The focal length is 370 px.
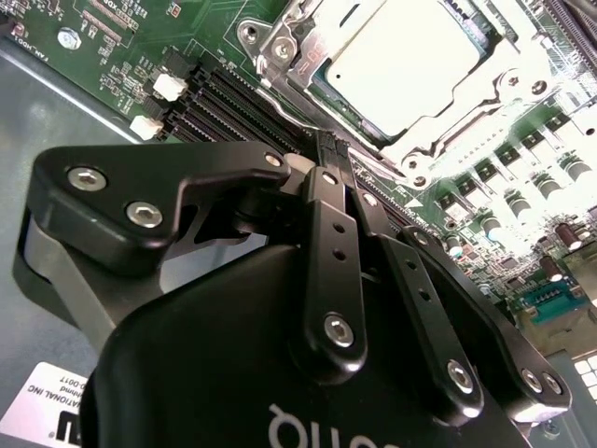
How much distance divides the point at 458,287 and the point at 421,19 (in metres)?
0.09

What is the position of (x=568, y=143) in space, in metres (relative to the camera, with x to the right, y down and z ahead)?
(0.108, -0.032, 0.145)

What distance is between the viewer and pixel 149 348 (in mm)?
57

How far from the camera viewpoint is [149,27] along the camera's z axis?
5.39 inches

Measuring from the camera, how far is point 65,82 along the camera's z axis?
0.15m

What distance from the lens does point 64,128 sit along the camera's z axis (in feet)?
0.46

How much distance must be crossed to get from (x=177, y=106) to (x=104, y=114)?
37mm

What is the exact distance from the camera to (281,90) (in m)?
0.14

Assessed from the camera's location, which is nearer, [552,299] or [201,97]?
[201,97]

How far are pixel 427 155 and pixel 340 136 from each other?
0.123ft

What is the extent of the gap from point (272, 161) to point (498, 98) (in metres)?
0.09

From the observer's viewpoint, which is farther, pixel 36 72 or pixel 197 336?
pixel 36 72

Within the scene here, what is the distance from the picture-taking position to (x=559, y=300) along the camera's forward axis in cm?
19.8

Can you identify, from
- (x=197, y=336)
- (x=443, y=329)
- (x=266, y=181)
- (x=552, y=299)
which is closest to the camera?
(x=197, y=336)

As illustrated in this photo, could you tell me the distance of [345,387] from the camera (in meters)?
0.07

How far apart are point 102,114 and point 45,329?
96mm

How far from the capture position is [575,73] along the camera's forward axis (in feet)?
0.45

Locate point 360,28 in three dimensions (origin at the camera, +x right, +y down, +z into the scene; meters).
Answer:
(0.022, -0.066, 0.125)

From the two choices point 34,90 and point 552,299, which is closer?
point 34,90

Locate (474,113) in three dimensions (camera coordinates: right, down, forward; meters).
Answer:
(0.069, -0.043, 0.143)

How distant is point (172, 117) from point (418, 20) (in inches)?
3.77

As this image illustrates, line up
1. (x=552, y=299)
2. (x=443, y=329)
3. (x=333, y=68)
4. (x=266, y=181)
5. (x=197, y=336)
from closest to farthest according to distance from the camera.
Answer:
(x=197, y=336) → (x=443, y=329) → (x=266, y=181) → (x=333, y=68) → (x=552, y=299)

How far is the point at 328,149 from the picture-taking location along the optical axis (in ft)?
0.48
